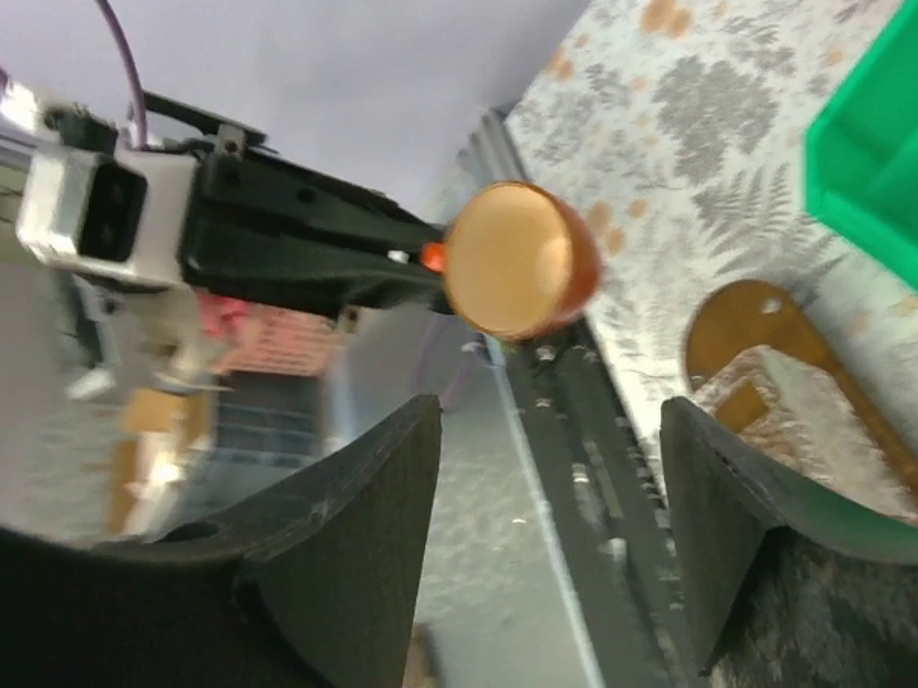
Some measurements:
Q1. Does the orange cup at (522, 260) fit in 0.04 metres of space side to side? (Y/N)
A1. N

